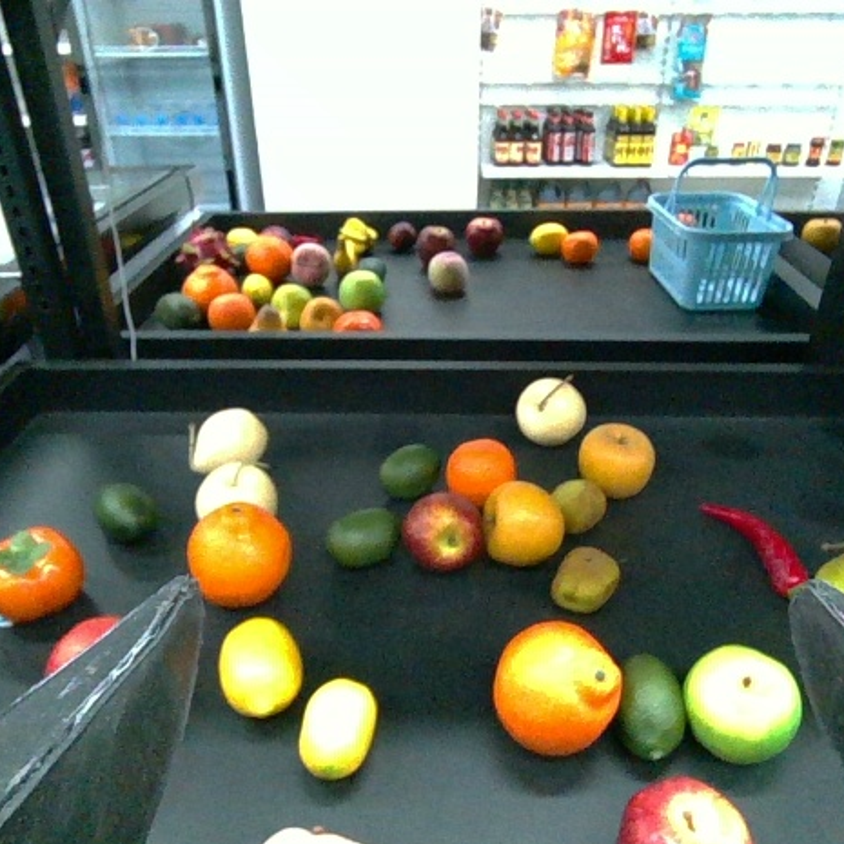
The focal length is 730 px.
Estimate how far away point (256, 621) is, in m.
0.610
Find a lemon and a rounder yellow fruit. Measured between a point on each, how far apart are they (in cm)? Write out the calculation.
Lemon: pixel (336, 728), depth ≈ 52.6 cm
Rounder yellow fruit: pixel (264, 665), depth ≈ 56.8 cm
Gap across the image ≈ 7.1 cm
Depth gap = 56.8 - 52.6 = 4.2 cm
Distance = √(gap across the image² + depth gap²) = √(7.1² + 4.2²) = 8.2 cm
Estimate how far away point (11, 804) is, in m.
0.062
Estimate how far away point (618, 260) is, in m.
1.543
